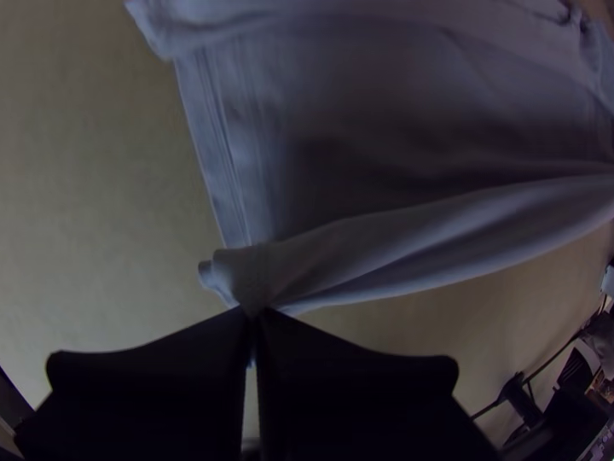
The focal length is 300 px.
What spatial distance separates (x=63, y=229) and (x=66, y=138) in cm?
6.3

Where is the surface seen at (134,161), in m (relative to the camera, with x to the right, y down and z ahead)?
(-0.101, -0.042, 0.151)

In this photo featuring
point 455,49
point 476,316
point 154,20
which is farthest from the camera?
point 476,316

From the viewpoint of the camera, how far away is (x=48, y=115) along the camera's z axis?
0.126m

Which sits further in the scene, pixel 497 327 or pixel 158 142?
pixel 497 327

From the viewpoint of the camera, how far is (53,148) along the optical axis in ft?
0.438

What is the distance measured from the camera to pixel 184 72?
0.451 feet

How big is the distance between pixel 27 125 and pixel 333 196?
0.696 feet

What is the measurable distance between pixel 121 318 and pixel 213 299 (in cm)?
7.2

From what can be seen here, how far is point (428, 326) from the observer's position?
0.733 ft

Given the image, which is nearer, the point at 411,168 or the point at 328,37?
the point at 328,37

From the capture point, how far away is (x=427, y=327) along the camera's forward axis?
8.79 inches

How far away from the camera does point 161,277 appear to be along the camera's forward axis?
0.558 ft

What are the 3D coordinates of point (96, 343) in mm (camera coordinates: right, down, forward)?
(-158, 89, 172)

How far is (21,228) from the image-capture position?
0.138 metres

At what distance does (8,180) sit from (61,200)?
57 millimetres

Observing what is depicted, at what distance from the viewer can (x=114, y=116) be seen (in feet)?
0.459

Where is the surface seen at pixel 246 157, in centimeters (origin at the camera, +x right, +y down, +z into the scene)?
(-3.2, -3.9, 15.2)

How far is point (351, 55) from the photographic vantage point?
142 millimetres

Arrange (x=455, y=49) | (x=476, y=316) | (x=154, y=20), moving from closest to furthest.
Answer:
(x=154, y=20) → (x=455, y=49) → (x=476, y=316)

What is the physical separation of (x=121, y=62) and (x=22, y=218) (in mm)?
134

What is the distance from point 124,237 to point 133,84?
9.7 cm
